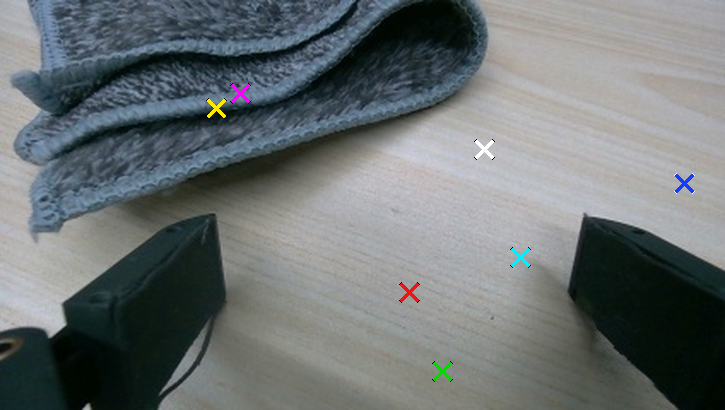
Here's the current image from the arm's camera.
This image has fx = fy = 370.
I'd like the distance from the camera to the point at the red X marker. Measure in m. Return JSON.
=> {"value_m": 0.104}
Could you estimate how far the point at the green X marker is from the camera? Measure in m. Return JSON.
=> {"value_m": 0.095}
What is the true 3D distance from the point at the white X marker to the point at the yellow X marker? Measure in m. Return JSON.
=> {"value_m": 0.086}
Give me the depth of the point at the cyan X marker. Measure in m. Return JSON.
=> {"value_m": 0.108}
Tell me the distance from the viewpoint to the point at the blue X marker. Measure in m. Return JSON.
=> {"value_m": 0.117}
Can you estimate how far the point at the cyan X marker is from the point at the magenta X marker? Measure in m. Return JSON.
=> {"value_m": 0.096}
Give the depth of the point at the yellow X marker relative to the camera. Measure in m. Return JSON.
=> {"value_m": 0.107}
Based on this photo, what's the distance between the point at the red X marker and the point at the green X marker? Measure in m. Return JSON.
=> {"value_m": 0.022}
